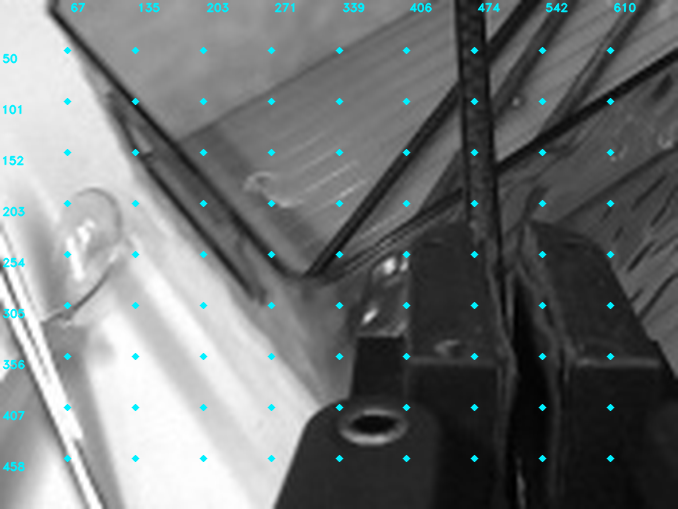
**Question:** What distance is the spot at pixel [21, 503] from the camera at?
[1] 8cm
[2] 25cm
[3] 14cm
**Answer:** 2

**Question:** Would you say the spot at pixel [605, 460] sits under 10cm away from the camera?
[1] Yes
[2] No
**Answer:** 1

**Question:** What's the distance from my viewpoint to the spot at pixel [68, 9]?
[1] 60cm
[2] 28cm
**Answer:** 2

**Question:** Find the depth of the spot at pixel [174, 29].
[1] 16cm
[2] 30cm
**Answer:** 2

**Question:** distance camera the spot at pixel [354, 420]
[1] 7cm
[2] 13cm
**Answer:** 1

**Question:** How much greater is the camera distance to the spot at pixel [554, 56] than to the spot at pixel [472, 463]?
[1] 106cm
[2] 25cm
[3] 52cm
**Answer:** 2

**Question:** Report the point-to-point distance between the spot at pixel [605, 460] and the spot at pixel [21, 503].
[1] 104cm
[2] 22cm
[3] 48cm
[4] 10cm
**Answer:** 2

